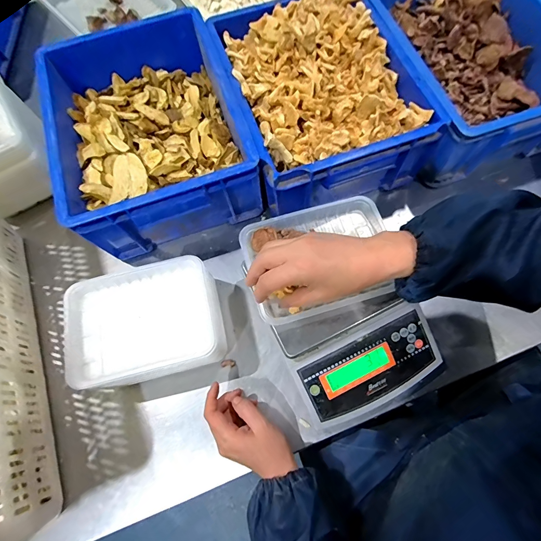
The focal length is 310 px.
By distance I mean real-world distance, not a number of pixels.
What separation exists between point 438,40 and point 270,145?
400mm

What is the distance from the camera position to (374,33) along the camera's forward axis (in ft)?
1.55

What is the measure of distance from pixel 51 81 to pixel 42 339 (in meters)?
0.39

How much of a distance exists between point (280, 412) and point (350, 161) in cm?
35.2

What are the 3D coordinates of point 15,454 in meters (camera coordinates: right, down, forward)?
(-0.278, 0.203, 0.349)

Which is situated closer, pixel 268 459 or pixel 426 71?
pixel 268 459

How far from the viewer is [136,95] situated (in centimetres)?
55.1

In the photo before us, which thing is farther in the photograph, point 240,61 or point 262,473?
point 240,61

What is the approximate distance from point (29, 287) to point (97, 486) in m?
0.30

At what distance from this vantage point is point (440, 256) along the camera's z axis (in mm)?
268

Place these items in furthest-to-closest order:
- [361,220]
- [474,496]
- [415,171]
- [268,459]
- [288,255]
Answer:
[415,171]
[361,220]
[268,459]
[288,255]
[474,496]

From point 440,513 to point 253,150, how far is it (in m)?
0.42

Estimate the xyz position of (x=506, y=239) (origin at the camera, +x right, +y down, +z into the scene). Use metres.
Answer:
(0.210, -0.027, 0.268)

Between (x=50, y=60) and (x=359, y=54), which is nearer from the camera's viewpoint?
(x=359, y=54)

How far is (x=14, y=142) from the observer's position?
1.587ft

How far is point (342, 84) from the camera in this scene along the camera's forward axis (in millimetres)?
477

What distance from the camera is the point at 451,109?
1.417ft

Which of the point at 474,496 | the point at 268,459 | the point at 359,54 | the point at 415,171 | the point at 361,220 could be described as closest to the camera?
the point at 474,496

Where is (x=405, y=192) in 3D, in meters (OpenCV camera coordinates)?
(0.235, -0.134, 0.535)

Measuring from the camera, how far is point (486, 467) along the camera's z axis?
0.22 m

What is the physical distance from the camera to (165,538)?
95.4 centimetres

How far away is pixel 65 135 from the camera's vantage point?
48.6cm

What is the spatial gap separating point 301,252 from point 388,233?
0.10 meters
